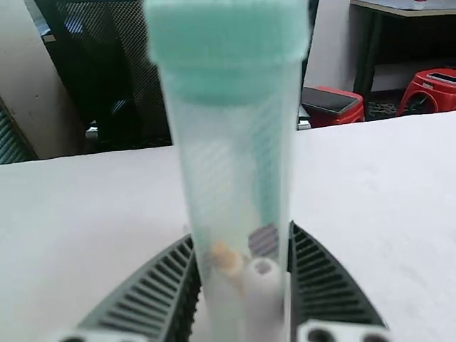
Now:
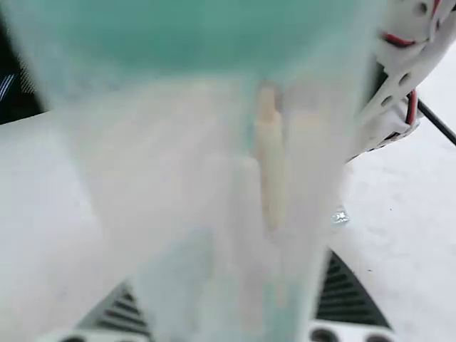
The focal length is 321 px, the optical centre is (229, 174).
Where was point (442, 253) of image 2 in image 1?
out of view
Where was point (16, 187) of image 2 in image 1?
[113, 206]
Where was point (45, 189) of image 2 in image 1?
[139, 215]
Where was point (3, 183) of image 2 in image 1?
[103, 199]
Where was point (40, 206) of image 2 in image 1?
[131, 232]
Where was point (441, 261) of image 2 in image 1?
out of view
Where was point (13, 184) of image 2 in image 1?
[111, 202]
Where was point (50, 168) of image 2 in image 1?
[146, 195]
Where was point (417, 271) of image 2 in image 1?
out of view
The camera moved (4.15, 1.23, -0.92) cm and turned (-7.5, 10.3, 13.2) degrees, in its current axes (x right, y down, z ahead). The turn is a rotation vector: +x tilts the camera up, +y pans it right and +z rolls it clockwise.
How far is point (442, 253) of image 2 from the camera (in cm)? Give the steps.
Same point in image 1: out of view, so can't triangulate
Depth ≈ 21.3 cm
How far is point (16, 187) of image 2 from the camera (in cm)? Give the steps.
Same point in image 1: (113, 206)
Lens distortion: small
Corrected for the turn = (113, 206) rotated by (7.5, -10.3, -13.2) degrees = (51, 200)
Disparity in x = 51 − 16 = 35 px
Pixels from centre = 51 − 229 = -178 px
Depth = (focal length × move right − pixels from centre × move ahead) ÷ disparity = (321 × 4.15 − (-178) × (-0.92)) ÷ 35 = (1332.15 − 163.76) ÷ 35 = 1168.39 ÷ 35 = 33.4 cm
